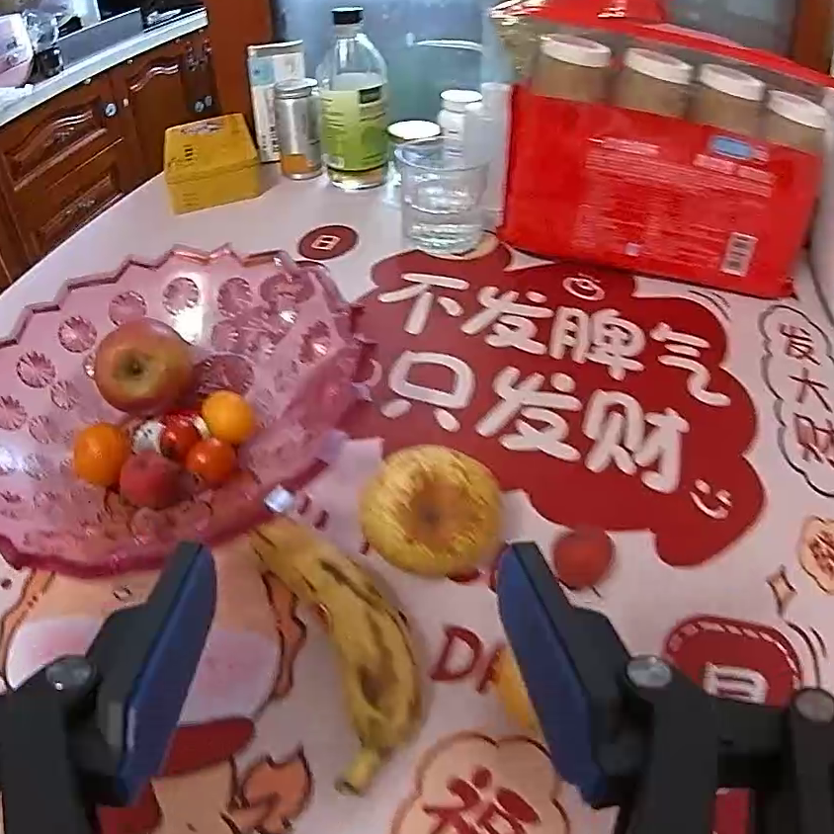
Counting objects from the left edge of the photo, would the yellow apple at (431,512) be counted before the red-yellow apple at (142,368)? No
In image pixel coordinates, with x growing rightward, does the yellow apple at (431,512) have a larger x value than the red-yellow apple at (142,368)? Yes
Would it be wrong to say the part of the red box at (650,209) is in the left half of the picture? Yes
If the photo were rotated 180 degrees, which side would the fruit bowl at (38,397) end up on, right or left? Right
